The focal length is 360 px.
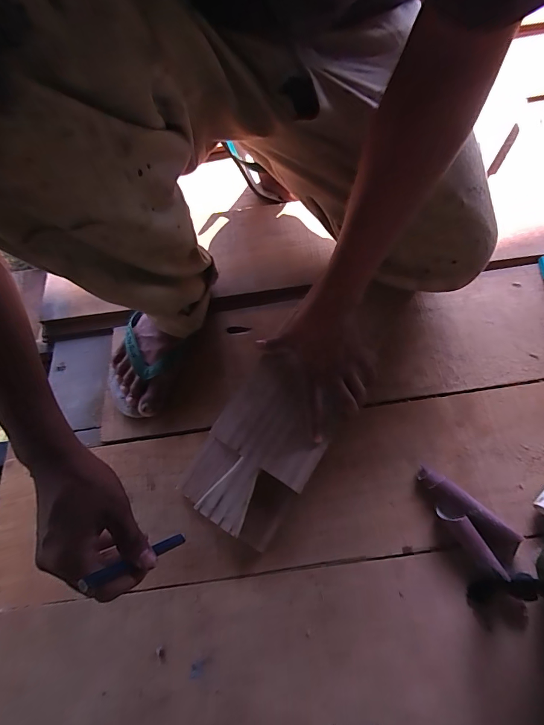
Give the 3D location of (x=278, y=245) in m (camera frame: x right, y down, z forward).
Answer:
(0.012, -0.204, 0.621)

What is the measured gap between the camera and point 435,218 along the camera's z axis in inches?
16.11

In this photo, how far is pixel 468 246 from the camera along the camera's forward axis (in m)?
0.435

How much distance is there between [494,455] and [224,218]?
566 mm

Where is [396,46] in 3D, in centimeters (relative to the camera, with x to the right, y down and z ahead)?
(13.0, -33.0, 37.1)

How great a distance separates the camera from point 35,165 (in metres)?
0.172

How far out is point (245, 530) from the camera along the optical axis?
0.433 m

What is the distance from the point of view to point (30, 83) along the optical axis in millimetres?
145

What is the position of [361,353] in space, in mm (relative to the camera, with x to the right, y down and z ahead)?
(118, -12, 468)

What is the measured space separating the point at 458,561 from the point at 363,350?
278 mm

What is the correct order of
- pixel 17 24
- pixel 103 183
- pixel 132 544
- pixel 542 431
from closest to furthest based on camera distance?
pixel 17 24, pixel 103 183, pixel 132 544, pixel 542 431

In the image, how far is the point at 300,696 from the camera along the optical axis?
1.265 ft

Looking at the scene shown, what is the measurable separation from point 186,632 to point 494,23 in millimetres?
627

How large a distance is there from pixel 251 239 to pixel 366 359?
1.006 ft

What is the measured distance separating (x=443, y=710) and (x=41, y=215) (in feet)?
1.879

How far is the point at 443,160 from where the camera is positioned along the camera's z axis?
0.306 meters

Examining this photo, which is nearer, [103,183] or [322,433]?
[103,183]

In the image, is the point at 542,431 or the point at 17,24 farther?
the point at 542,431

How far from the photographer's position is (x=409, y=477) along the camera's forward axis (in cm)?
47.1

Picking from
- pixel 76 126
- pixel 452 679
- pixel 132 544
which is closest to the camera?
pixel 76 126

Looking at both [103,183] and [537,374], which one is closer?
[103,183]

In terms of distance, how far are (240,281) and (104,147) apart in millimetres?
411

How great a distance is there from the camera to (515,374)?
1.698ft
